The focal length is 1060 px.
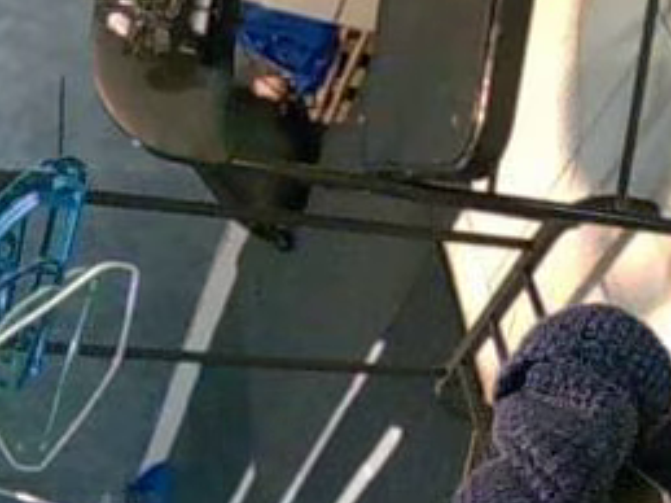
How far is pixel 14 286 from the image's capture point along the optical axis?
116.9 centimetres

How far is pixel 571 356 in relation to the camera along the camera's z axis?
0.319 feet

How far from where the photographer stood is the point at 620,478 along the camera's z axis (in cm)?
8.4

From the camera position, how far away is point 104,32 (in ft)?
4.446

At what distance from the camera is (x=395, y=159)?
4.098 feet

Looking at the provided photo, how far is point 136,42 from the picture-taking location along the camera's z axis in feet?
4.420

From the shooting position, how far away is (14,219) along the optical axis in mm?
1135
